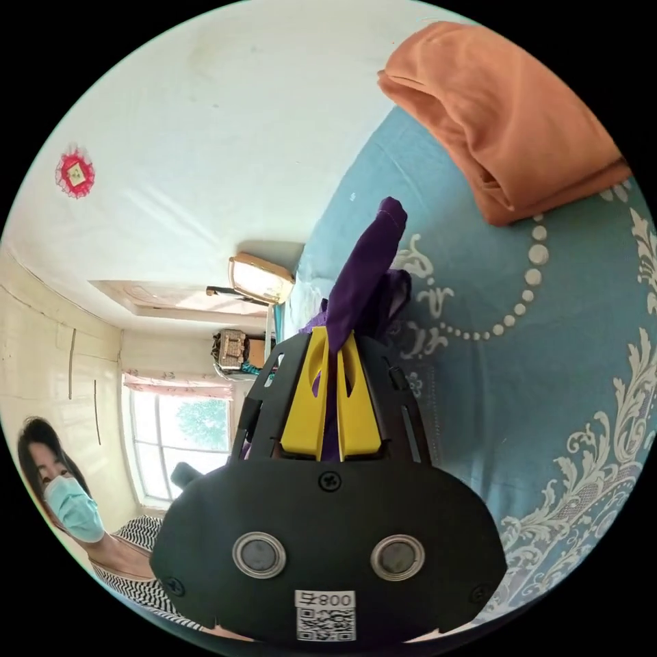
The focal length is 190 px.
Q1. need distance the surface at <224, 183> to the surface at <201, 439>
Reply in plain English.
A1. The distance separating the surface at <224, 183> and the surface at <201, 439> is roughly 442.2 centimeters.

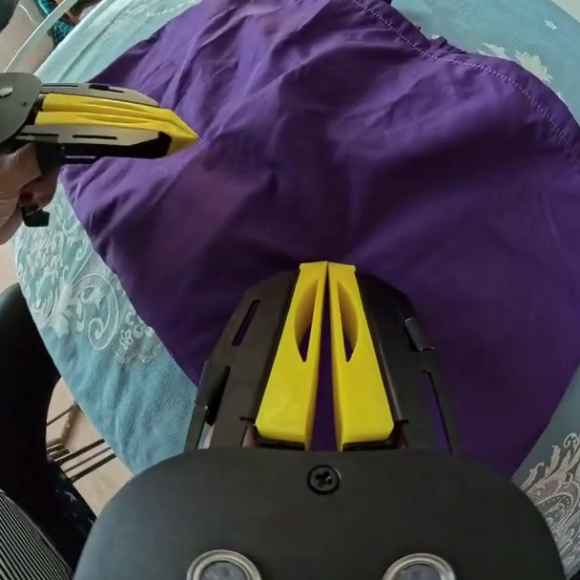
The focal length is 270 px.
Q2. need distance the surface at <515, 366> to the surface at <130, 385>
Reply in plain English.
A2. The distance separating the surface at <515, 366> and the surface at <130, 385> is roughly 39.4 centimeters.

